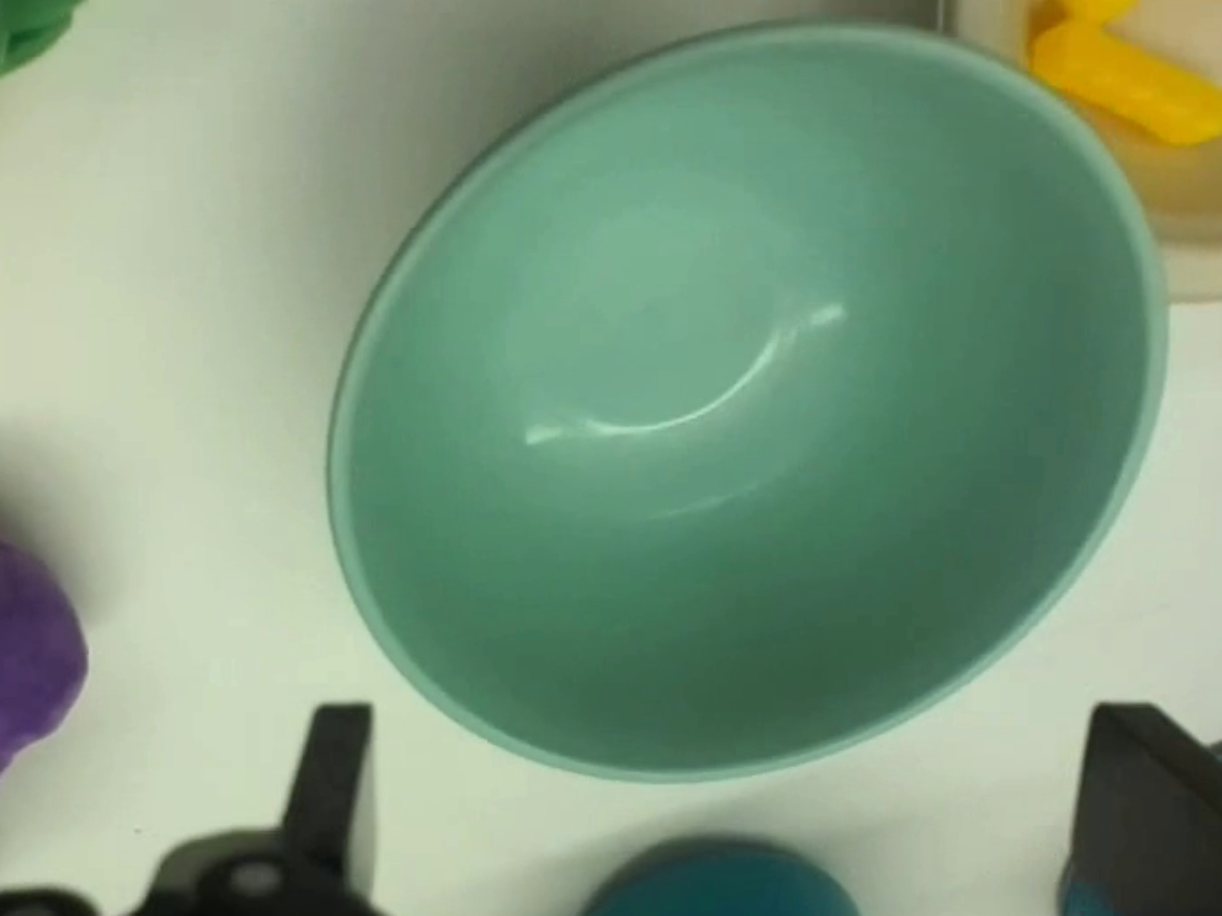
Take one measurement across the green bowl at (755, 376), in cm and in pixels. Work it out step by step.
Physical span ≈ 16.8 cm
Edges: (356, 597), (1137, 206)
Span in pixels = √((1137 − 356)² + (597 − 206)²) = 873 px
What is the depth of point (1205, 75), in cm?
31.3
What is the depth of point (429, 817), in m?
0.44
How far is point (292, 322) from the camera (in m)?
0.32
